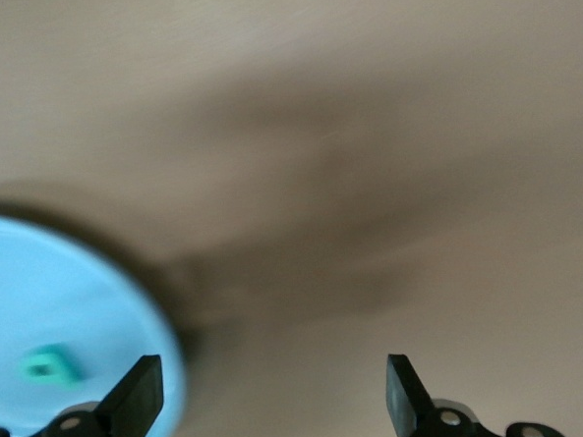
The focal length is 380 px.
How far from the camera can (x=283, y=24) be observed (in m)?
0.172

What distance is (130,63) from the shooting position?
0.177m

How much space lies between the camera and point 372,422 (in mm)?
266

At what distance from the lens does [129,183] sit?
0.647 feet

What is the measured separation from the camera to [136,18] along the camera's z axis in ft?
0.557

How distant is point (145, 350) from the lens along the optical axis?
0.740ft

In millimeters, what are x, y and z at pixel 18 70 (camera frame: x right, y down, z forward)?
(-125, -68, 176)

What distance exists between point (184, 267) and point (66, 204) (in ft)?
0.226

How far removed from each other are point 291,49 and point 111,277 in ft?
0.463

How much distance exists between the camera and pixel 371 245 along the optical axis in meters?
0.215

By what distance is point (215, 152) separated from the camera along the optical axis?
193 millimetres

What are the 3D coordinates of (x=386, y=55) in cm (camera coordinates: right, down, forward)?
(4.5, -7.7, 17.8)

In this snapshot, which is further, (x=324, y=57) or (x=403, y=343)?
(x=403, y=343)

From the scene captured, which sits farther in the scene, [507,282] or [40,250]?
[507,282]

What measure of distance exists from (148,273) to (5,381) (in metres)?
0.119

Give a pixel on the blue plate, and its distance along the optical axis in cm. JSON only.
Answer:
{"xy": [61, 294], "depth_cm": 21.4}

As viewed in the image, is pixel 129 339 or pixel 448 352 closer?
pixel 129 339

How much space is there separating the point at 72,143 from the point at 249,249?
4.08 inches
